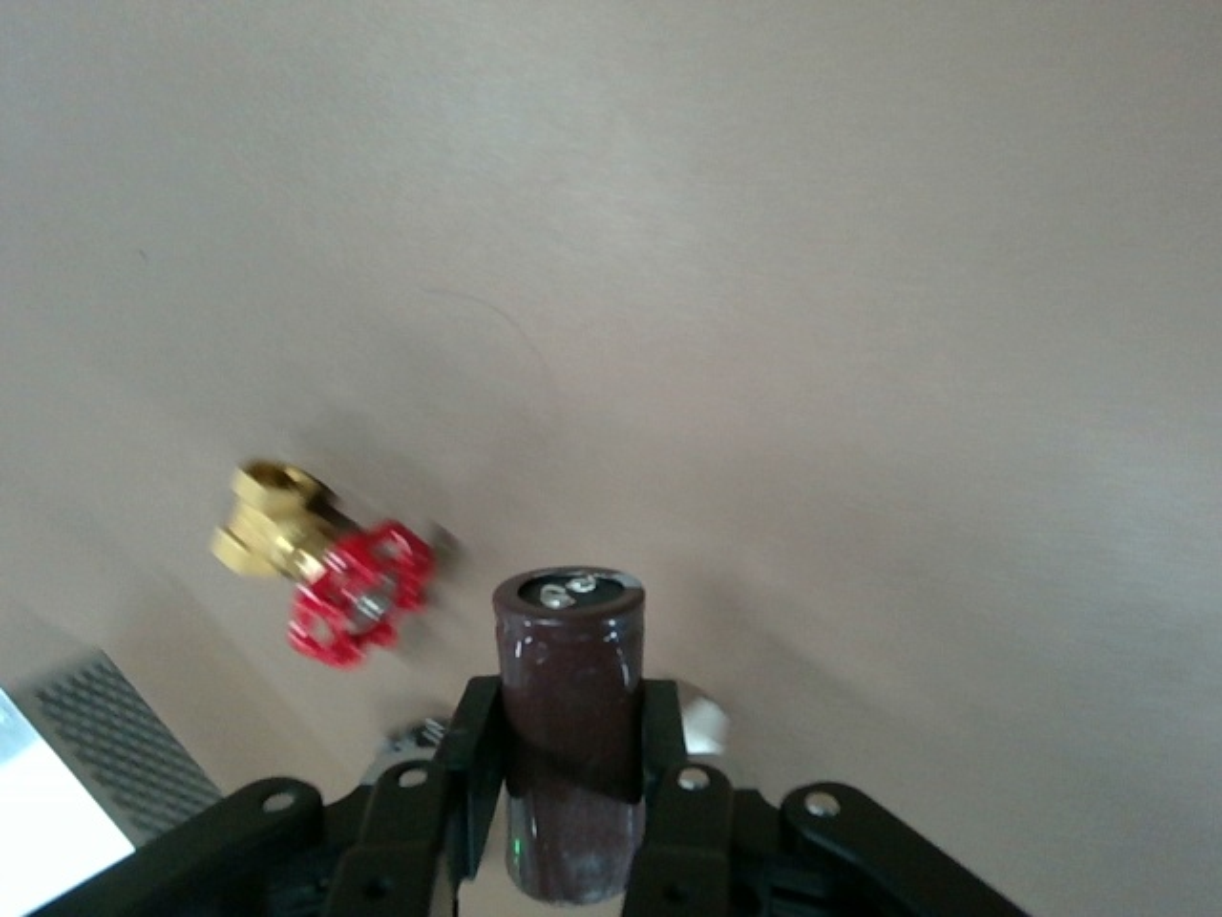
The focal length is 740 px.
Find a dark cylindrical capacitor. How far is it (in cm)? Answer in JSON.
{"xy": [569, 621], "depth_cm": 13.4}
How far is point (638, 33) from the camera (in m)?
0.220
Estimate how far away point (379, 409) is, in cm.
25.7
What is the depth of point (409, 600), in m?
0.249
